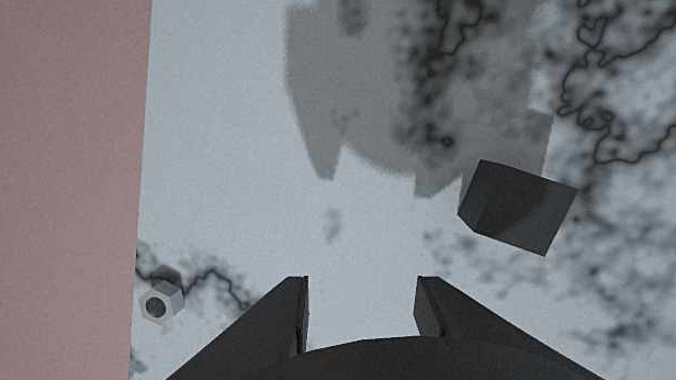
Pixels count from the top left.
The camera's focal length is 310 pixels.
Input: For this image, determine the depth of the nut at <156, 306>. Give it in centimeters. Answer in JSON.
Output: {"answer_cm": 14.7}
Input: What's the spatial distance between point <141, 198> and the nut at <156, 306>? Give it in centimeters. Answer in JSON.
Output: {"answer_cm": 5.2}
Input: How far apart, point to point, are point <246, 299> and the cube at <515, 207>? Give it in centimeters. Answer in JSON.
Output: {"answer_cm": 11.7}
